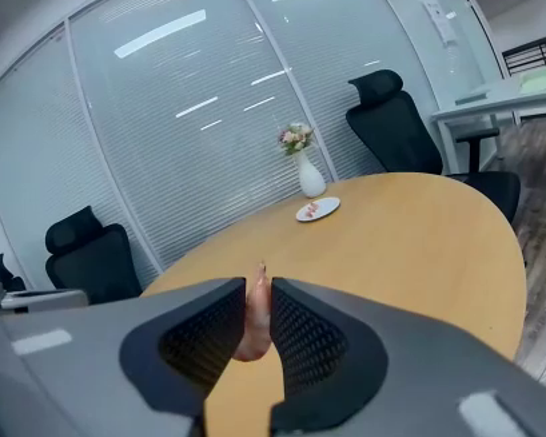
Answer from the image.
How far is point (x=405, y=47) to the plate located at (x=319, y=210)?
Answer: 1458 millimetres
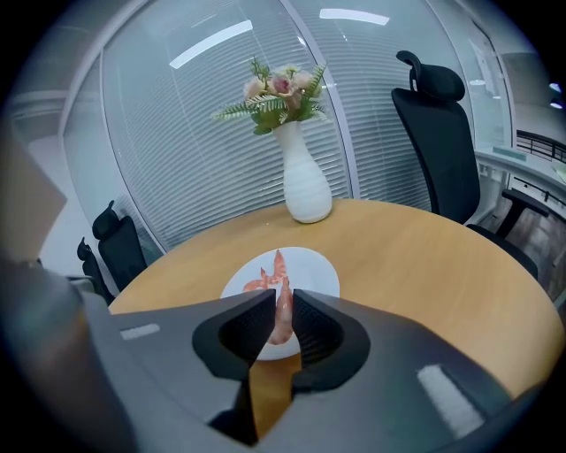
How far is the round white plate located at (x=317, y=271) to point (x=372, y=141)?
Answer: 552 millimetres
